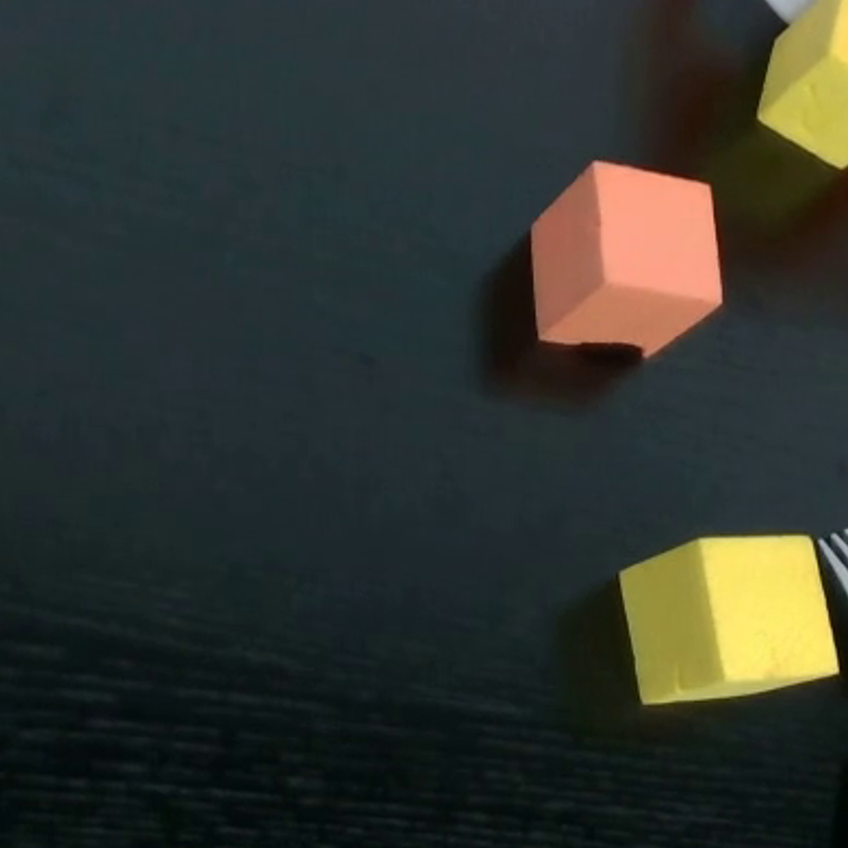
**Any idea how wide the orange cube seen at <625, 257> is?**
50 millimeters

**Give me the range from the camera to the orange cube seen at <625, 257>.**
337 millimeters

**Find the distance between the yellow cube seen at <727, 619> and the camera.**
320 millimeters

